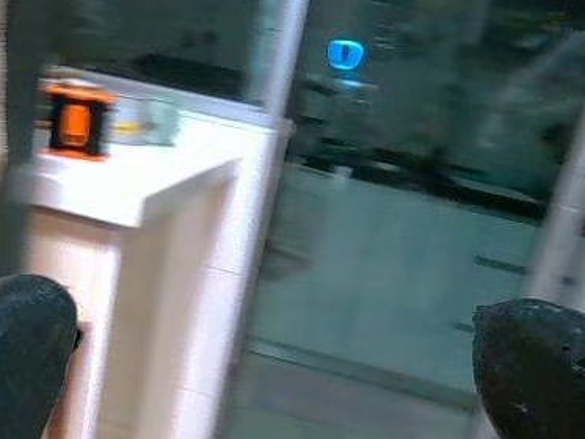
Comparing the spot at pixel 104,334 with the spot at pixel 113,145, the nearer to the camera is the spot at pixel 104,334.
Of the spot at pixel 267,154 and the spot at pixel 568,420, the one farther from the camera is the spot at pixel 267,154.
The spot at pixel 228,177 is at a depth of 1.065 meters.
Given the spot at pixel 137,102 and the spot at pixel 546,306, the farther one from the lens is the spot at pixel 137,102.
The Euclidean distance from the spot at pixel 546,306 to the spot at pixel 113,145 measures 0.907 meters.
